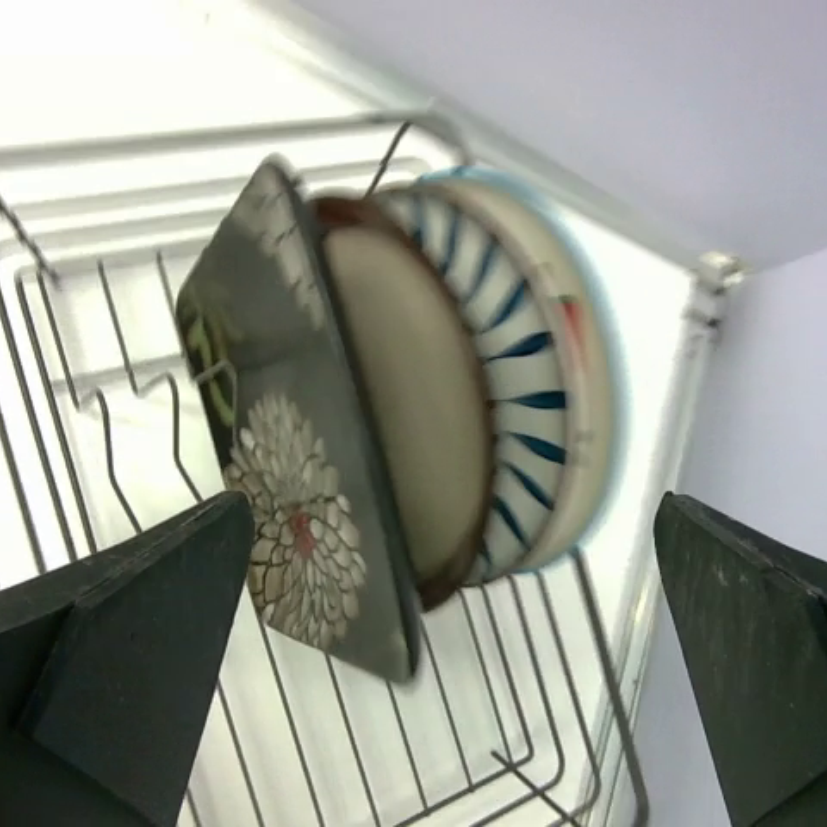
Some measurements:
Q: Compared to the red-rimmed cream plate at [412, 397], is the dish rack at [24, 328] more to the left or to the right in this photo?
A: left
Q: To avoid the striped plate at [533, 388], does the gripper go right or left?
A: left
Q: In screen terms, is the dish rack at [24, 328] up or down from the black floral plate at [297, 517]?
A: up
